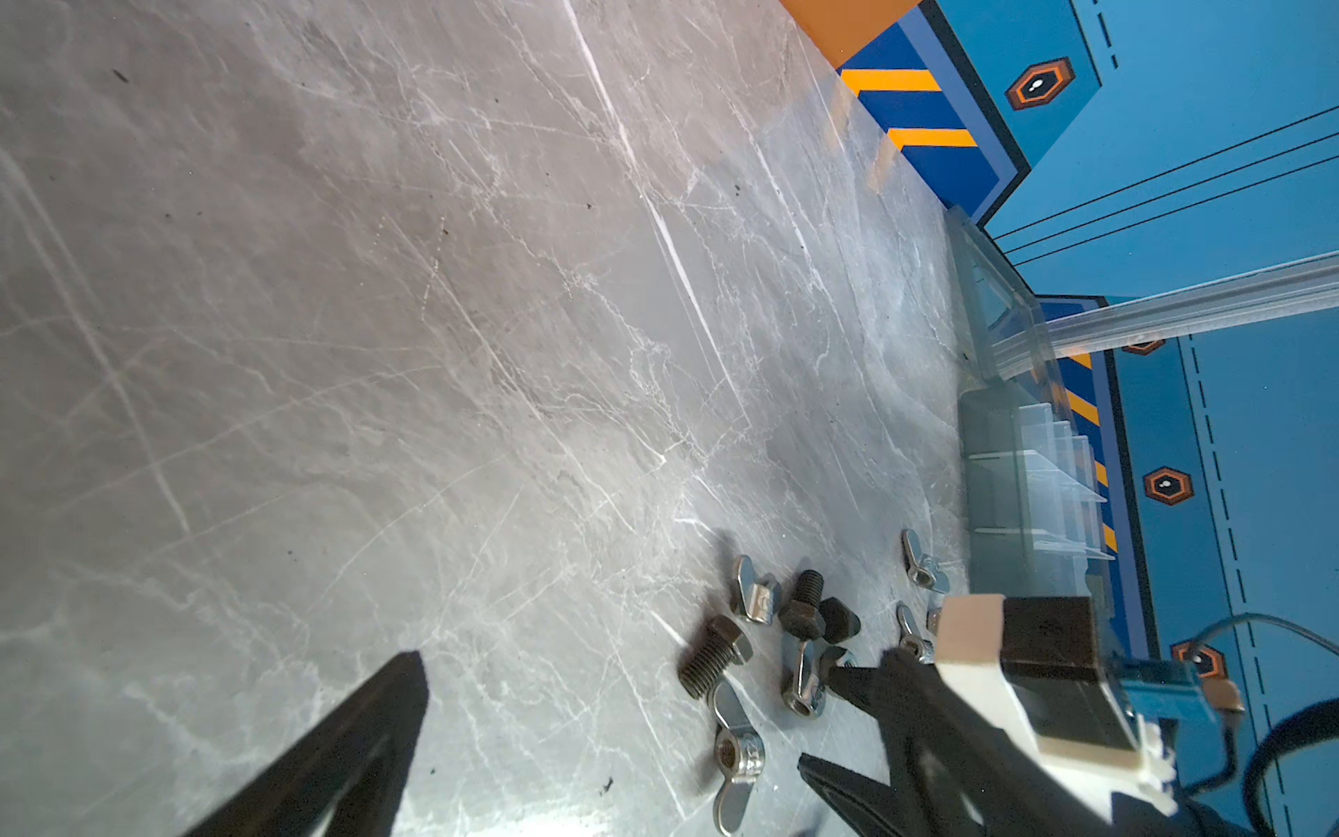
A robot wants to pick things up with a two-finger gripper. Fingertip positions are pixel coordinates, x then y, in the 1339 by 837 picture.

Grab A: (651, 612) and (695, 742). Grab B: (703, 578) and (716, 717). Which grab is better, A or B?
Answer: B

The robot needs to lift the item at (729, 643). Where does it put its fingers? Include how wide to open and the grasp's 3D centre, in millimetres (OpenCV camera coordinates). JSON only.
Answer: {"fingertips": [[686, 614], [718, 693]], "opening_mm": 42, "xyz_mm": [24, 109, 224]}

